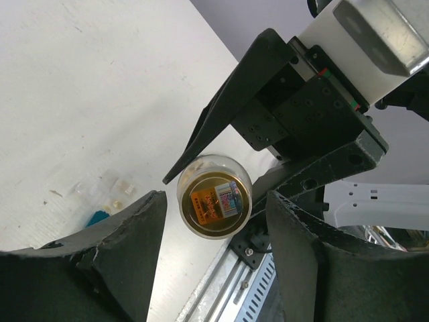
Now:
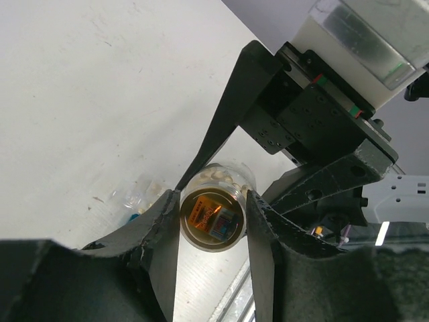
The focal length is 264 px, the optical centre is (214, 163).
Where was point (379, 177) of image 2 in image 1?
[375, 165]
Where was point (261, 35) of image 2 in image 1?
[231, 48]
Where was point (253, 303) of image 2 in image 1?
[216, 308]
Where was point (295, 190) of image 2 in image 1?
[292, 178]
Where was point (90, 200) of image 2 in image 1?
[46, 193]
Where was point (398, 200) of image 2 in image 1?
[355, 205]
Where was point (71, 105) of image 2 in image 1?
[31, 87]
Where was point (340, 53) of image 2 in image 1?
[349, 47]
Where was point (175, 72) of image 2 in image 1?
[148, 70]
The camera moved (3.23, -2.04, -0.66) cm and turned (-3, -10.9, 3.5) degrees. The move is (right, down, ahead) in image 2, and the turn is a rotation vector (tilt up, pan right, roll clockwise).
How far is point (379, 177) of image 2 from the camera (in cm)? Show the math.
Same point in image 1: (375, 165)
Lens distortion: small
Corrected for the turn = (375, 165) rotated by (3, 10.9, -3.5) degrees = (454, 137)
Disparity in x = 454 − 379 = 75 px
Pixels from centre = 454 − 214 = 240 px
Depth = (focal length × move right − pixels from centre × move ahead) / disparity = (264 × 3.23 − 240 × (-0.66)) / 75 = (852.72 − (-158.4)) / 75 = 1011.12 / 75 = 13.5 cm
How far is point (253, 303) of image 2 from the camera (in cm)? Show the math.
Same point in image 1: (216, 308)
Lens distortion: small
Corrected for the turn = (216, 308) rotated by (3, 10.9, -3.5) degrees = (275, 292)
Disparity in x = 275 − 253 = 22 px
Pixels from centre = 275 − 214 = 61 px
Depth = (focal length × move right − pixels from centre × move ahead) / disparity = (264 × 3.23 − 61 × (-0.66)) / 22 = (852.72 − (-40.26)) / 22 = 892.98 / 22 = 40.6 cm
